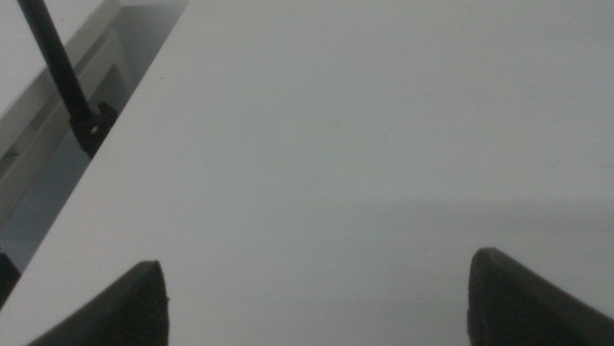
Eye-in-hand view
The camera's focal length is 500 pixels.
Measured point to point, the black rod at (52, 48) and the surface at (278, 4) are 9in apart.
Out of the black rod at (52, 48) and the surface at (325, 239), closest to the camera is the surface at (325, 239).
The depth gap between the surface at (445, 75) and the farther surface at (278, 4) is 6in.
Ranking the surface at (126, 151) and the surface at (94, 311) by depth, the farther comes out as the surface at (126, 151).
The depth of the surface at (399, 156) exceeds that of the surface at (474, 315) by 8in.
